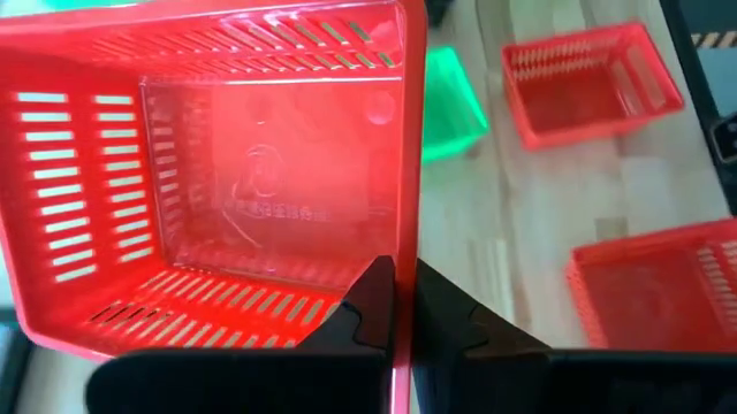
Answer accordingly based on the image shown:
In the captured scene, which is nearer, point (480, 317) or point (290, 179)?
point (480, 317)

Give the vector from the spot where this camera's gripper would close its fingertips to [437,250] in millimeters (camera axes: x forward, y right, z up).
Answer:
(287, 60, -23)

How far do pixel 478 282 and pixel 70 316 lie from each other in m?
0.327

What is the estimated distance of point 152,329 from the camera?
0.162 m

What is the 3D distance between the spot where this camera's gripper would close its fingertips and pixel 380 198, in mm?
61

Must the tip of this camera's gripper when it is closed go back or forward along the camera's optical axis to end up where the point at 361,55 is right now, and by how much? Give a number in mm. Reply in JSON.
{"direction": "forward", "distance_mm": 28}

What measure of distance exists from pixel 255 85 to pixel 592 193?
0.375 meters

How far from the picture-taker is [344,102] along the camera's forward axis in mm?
162

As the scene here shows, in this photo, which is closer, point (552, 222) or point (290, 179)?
point (290, 179)

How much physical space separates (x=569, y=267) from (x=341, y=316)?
0.375 m

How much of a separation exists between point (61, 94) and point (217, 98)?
2.57 inches

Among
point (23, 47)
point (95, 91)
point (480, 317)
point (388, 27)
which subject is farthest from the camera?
point (95, 91)

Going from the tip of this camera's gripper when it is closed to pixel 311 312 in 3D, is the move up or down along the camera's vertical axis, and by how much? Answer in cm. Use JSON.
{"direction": "down", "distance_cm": 2.7}

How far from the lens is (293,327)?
16.0 centimetres

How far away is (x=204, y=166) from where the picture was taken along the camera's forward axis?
7.60 inches

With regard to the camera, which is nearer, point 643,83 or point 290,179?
point 290,179

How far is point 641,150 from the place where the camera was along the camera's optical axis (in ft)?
1.360

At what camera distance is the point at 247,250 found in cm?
19.4

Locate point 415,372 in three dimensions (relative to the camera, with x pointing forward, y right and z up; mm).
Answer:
(90, 11, -39)

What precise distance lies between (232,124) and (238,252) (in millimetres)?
66

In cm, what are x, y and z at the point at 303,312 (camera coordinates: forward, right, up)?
(16.8, -3.1, -4.6)

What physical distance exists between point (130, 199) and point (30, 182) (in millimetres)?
41

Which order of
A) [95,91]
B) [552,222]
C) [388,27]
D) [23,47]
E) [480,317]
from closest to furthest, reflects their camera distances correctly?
[480,317] < [388,27] < [23,47] < [95,91] < [552,222]

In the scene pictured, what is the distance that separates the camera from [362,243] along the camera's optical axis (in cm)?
17.3

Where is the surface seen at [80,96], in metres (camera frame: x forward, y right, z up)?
(0.171, -0.135, 0.053)

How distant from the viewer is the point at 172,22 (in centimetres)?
11.4

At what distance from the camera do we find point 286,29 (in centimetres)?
11.5
